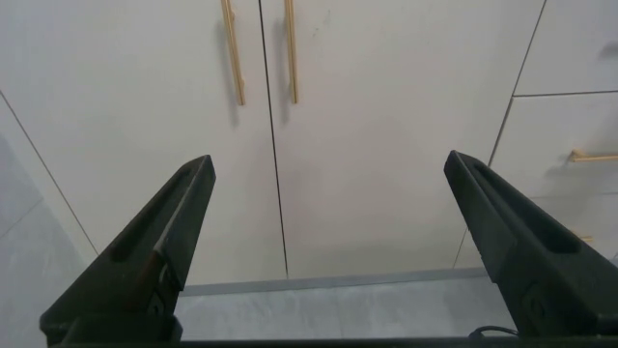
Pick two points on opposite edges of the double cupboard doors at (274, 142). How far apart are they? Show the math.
Physical size ≈ 78.7 cm
Edge pixels: (31, 142), (494, 142)
Size in pixels = 494 − 31 = 463 px
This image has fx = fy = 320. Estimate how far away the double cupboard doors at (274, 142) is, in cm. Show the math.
Depth = focal length × physical size ÷ size in pixels = 320 × 78.7 ÷ 463 = 54.4 cm
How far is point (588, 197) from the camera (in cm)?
68.3
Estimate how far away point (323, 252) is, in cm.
69.9
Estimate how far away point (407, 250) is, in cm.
71.7
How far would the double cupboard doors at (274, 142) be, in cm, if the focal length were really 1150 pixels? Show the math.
Depth = focal length × physical size ÷ size in pixels = 1150 × 78.7 ÷ 463 = 195.5 cm
